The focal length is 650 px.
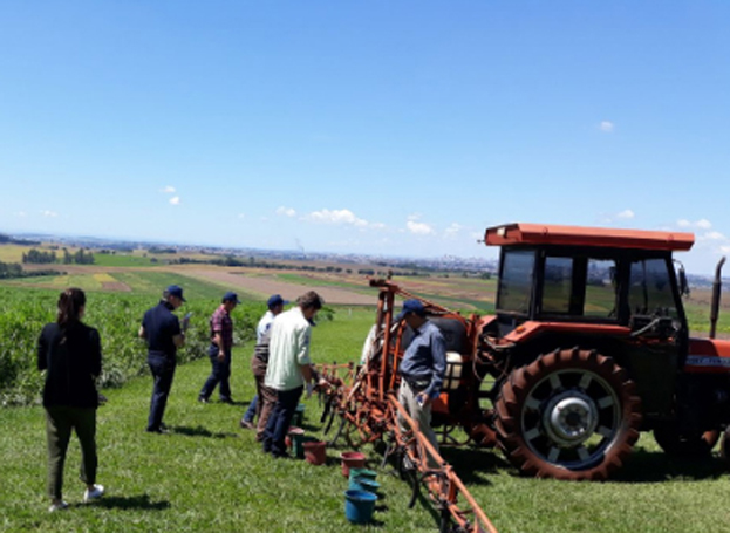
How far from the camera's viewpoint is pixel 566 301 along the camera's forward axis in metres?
7.84

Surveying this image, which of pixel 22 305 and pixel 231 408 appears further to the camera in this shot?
pixel 22 305

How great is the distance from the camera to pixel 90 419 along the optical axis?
5.63m

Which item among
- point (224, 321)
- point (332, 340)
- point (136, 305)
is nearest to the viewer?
point (224, 321)

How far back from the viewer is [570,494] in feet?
22.6

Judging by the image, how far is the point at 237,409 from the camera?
1094 cm

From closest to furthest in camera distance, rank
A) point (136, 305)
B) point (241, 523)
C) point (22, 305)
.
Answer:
point (241, 523), point (22, 305), point (136, 305)

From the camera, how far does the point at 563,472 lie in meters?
7.45

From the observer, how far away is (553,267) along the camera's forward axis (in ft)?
25.7

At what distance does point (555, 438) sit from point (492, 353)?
1242mm

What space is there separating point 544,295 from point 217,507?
14.5 feet

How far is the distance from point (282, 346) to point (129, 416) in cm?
385

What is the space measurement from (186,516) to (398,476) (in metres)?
2.50

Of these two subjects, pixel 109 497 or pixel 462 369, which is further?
pixel 462 369

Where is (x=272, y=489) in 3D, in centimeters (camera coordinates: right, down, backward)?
(-93, 224, -650)

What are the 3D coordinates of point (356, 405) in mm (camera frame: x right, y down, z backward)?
(-105, 1786, -8289)

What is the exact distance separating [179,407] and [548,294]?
6.39m

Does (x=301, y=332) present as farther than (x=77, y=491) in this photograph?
Yes

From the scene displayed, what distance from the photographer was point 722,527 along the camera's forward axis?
20.1 ft

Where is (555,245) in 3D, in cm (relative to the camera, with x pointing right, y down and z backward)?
(230, -25, -780)

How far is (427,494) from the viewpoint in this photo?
673cm

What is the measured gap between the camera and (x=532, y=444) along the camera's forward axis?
7875 mm

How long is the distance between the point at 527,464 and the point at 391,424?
5.42ft
